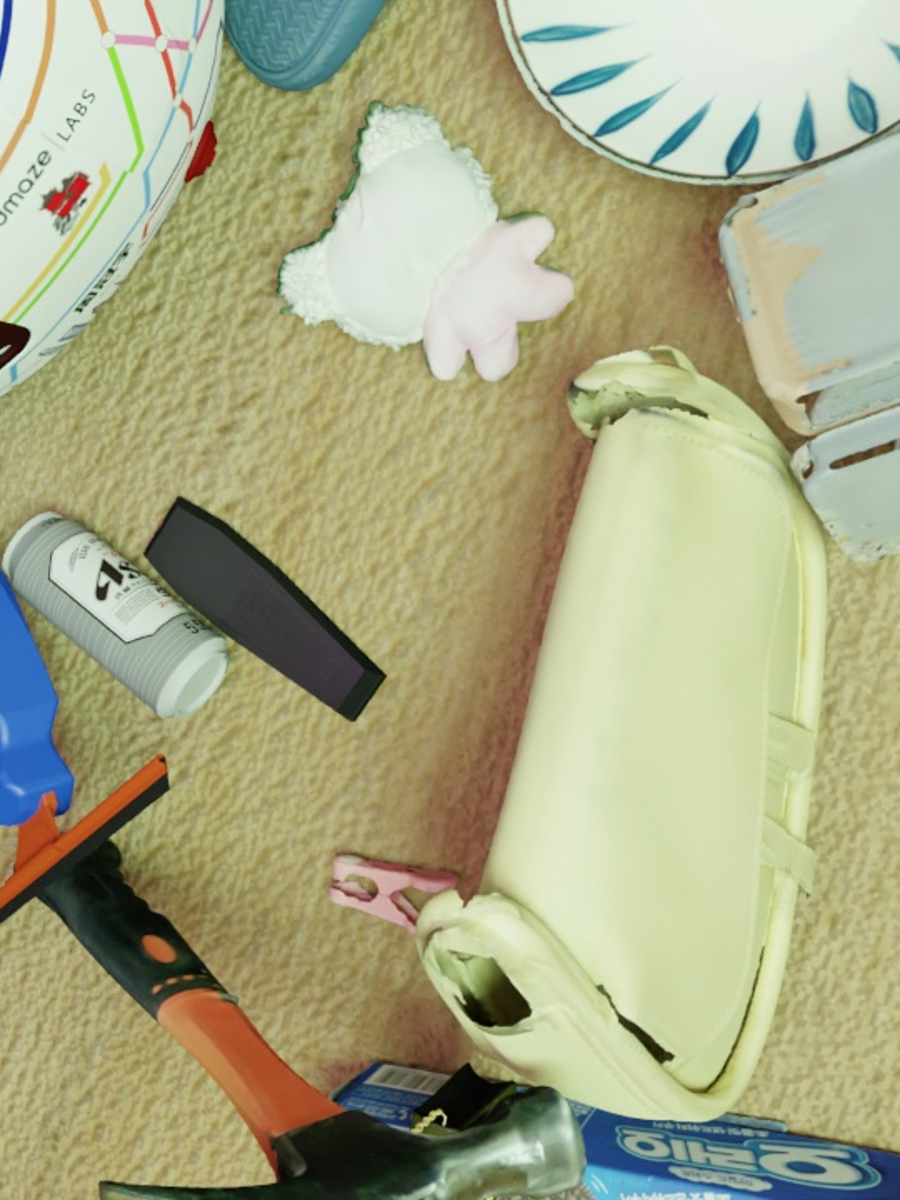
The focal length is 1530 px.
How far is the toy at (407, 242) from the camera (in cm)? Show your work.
Endpoints: (347, 189), (561, 312)
Physical span ≈ 9.7 cm
Span in the image = sqrt((561 - 347)^2 + (312 - 189)^2) = 247 px
Depth = focal length * physical span / span in the image = 1530 * 9.7 / 247 = 60.1 cm
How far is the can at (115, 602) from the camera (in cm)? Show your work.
Endpoints: (20, 528), (213, 694)
Physical span ≈ 11.3 cm
Span in the image = sqrt((213 - 20)^2 + (694 - 528)^2) = 255 px
Depth = focal length * physical span / span in the image = 1530 * 11.3 / 255 = 67.8 cm
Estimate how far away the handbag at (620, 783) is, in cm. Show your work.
Endpoints: (752, 407), (556, 1091)
Physical span ≈ 23.7 cm
Span in the image = sqrt((752 - 556)^2 + (1091 - 407)^2) = 712 px
Depth = focal length * physical span / span in the image = 1530 * 23.7 / 712 = 50.9 cm
